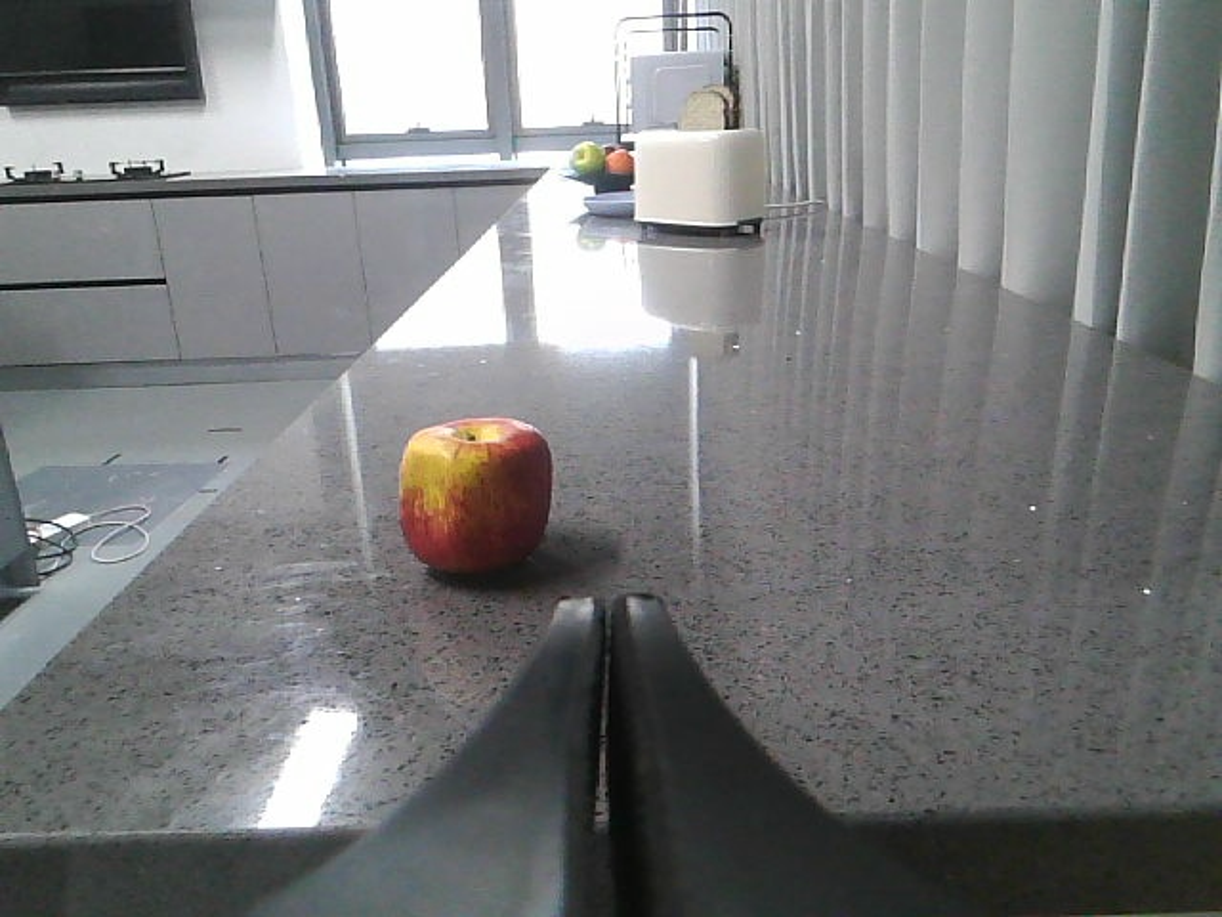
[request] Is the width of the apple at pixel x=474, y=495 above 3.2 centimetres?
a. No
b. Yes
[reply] b
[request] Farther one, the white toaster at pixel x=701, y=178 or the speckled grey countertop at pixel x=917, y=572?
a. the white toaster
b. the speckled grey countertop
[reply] a
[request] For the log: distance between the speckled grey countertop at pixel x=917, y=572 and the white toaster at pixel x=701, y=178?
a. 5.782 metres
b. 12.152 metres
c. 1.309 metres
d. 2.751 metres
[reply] c
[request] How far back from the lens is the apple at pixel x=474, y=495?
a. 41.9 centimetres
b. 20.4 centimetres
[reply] a
